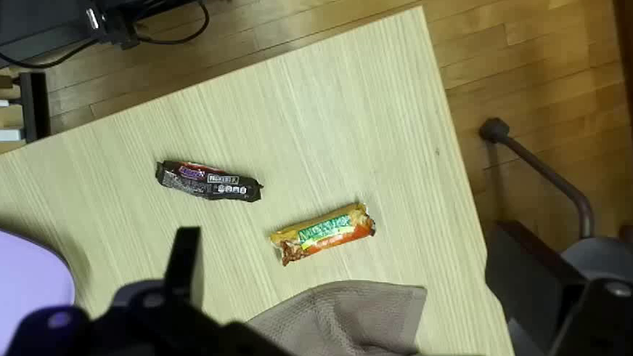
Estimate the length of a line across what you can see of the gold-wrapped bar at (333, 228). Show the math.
True size: about 12.3 cm
Endpoints: (275, 248), (370, 216)
Size in pixels = sqrt((370 - 275)^2 + (248 - 216)^2) = 100 px
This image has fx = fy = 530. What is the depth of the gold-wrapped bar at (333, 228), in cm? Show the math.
Distance = focal length * true size / size in pixels = 530 * 12.3 / 100 = 65.2 cm
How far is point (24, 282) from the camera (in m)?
0.663
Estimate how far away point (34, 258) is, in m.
0.657
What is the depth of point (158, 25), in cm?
131.9
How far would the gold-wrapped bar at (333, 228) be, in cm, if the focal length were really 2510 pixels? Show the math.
Distance = focal length * true size / size in pixels = 2510 * 12.3 / 100 = 308.7 cm
